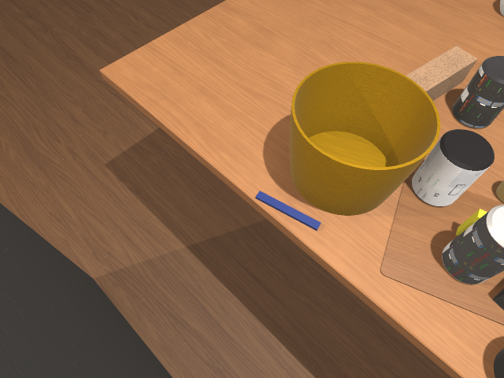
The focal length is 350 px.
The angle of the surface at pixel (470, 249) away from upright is 0 deg.
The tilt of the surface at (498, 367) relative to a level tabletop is 87 deg.
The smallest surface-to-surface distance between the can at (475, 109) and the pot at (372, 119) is 166 millimetres.
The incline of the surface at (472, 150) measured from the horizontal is 0 deg.
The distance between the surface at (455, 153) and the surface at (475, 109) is 206 millimetres.
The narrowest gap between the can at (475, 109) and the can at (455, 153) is 134 millimetres.
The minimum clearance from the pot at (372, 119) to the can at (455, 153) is 19 millimetres.
